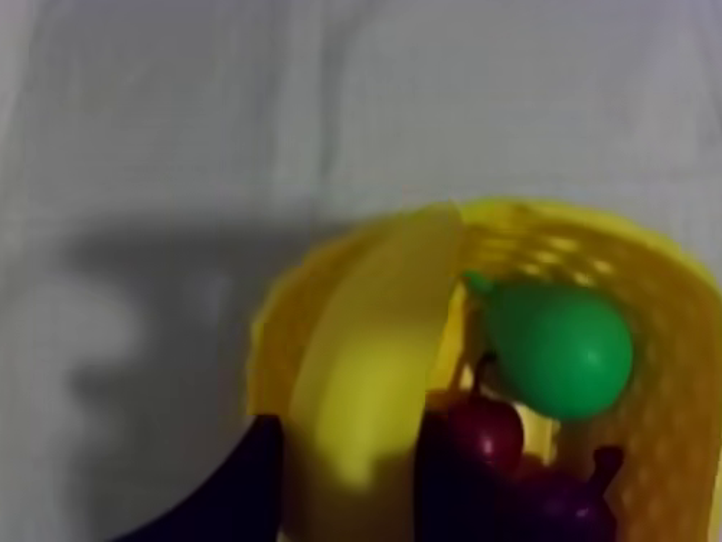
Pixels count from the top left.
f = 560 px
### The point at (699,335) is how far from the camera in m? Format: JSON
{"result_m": 0.200}

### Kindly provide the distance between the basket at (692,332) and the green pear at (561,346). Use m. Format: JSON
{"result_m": 0.060}

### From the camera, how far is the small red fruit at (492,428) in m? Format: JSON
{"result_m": 0.255}

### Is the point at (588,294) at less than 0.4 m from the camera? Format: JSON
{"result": true}

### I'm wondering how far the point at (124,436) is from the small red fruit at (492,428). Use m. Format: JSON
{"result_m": 0.226}

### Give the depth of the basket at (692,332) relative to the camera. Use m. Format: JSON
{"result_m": 0.204}

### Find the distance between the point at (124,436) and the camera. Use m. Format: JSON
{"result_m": 0.322}

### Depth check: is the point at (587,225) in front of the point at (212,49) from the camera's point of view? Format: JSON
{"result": true}

